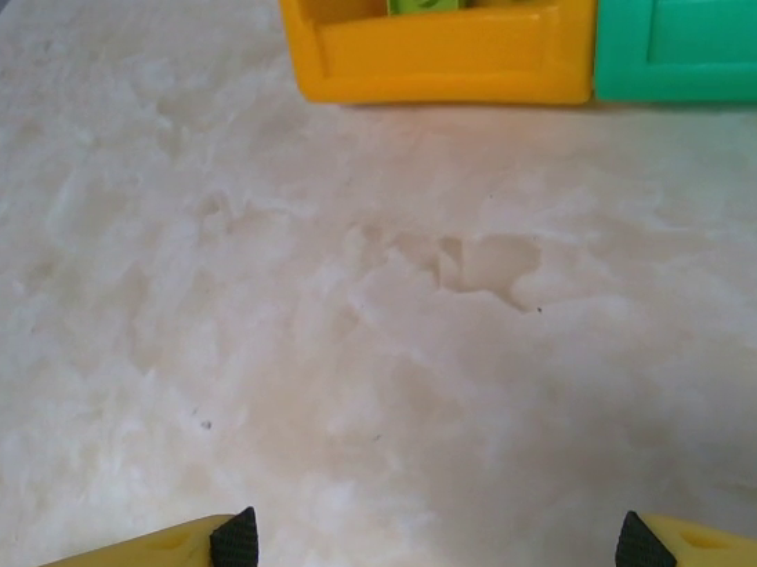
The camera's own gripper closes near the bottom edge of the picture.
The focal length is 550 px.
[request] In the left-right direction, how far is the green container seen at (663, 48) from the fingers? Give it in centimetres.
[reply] 6.6 centimetres right
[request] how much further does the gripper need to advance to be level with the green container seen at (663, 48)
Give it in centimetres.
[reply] 10.4 centimetres
